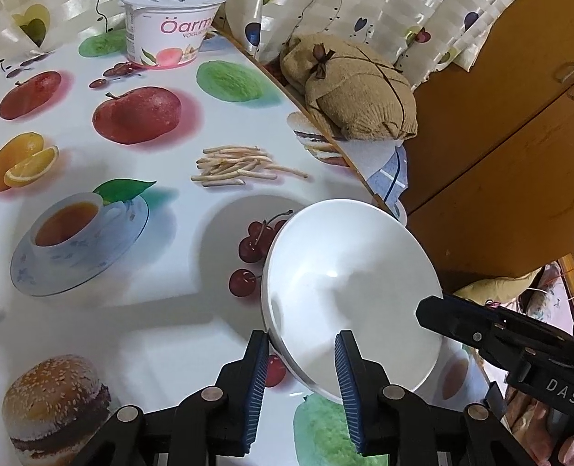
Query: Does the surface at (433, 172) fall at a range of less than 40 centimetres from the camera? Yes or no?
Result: No.
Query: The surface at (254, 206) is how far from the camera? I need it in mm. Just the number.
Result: 210
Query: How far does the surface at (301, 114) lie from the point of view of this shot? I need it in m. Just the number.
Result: 0.286
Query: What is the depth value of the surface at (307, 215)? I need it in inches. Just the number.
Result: 5.7
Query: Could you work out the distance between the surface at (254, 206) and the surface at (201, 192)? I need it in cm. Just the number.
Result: 4.0
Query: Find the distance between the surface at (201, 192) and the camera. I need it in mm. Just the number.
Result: 200
